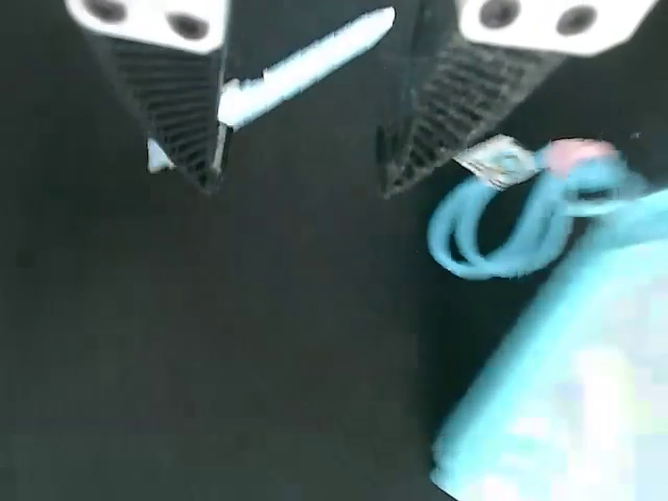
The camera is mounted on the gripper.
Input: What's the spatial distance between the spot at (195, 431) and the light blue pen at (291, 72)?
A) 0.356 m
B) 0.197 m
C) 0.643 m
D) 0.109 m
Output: B
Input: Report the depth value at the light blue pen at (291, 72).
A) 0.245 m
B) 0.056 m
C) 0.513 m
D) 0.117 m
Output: A
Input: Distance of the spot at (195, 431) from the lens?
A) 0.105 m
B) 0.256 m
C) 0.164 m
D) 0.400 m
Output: B
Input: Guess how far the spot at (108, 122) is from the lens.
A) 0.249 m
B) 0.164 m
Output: A
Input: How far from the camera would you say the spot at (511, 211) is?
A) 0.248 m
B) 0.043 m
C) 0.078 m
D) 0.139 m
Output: A
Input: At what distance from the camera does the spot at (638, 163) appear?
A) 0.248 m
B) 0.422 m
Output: A
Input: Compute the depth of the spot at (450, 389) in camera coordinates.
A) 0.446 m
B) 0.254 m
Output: B
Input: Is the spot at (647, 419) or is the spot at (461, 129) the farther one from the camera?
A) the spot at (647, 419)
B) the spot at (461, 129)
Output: A
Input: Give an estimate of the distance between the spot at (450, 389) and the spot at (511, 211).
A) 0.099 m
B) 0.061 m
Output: A
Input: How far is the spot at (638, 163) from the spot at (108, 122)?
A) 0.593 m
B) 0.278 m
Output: B
